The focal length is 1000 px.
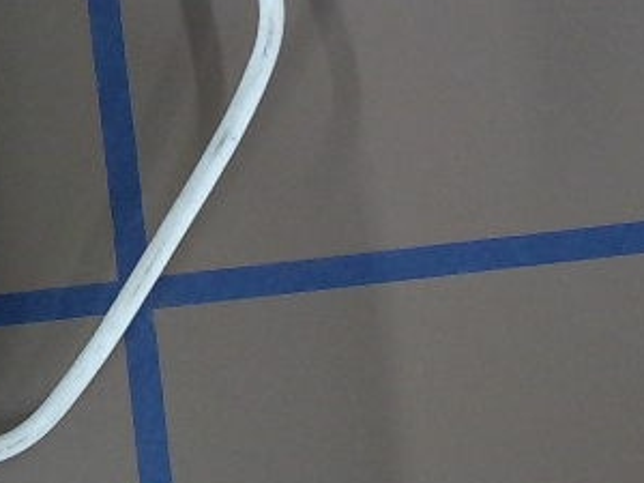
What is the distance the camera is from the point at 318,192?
31.3 centimetres

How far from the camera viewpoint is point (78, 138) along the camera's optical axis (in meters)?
0.310

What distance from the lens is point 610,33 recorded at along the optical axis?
315mm

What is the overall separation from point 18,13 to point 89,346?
10.6cm

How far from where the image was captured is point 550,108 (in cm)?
31.5

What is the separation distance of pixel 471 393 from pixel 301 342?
0.056 meters

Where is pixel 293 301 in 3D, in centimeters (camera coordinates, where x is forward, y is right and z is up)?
(31.4, -0.9, -1.9)

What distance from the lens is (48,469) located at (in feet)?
1.024

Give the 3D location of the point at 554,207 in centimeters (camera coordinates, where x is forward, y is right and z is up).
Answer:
(31.5, 7.4, 1.1)

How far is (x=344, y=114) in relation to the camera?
0.313 metres

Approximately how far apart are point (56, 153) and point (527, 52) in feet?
0.497

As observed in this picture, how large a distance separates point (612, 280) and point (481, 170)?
54mm

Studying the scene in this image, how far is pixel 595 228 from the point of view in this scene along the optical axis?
0.315 metres

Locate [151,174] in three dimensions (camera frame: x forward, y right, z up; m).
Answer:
(0.311, -0.053, 0.021)

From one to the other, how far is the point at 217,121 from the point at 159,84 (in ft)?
0.071

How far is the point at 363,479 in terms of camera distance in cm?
31.5

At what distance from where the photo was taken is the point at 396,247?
1.030 feet
